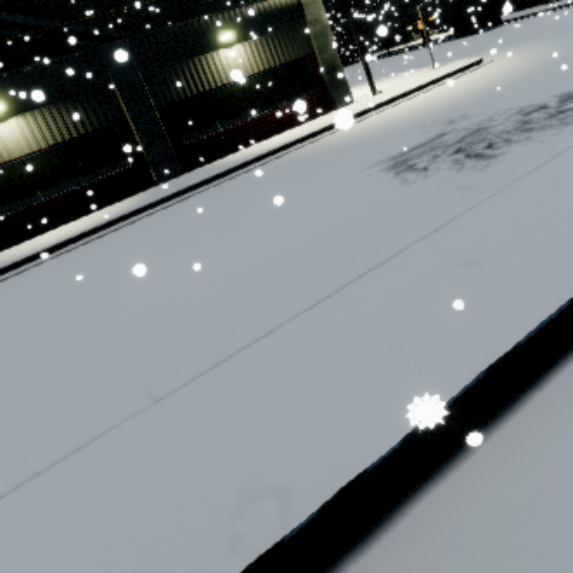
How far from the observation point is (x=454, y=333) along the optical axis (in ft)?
15.7

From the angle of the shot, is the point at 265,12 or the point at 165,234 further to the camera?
the point at 265,12

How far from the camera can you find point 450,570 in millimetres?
3503

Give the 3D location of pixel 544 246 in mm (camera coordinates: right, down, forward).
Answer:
(2706, -424, 5520)

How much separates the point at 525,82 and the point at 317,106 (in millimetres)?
9364

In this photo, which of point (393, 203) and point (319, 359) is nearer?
point (319, 359)

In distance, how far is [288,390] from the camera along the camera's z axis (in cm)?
504

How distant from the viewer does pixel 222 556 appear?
12.2ft

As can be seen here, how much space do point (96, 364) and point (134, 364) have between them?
2.57ft

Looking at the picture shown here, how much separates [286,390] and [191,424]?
2.89 ft

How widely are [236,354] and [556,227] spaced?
3733 mm

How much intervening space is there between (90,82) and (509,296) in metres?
17.5

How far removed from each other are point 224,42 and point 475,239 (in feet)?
55.6

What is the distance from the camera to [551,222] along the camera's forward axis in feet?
19.5

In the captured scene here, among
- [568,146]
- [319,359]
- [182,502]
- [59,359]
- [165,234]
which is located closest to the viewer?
[182,502]

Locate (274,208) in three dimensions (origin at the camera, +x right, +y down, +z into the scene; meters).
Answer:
(-0.22, -1.76, 12.14)

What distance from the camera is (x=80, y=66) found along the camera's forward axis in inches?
722

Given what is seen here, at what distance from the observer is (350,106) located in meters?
21.7

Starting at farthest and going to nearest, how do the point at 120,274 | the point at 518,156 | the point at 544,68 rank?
the point at 544,68
the point at 120,274
the point at 518,156

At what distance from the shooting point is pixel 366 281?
639 centimetres

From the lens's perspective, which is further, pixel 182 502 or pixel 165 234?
pixel 165 234

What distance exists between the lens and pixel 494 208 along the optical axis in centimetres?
690

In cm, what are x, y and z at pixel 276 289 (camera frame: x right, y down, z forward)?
(-11, 1, 793)
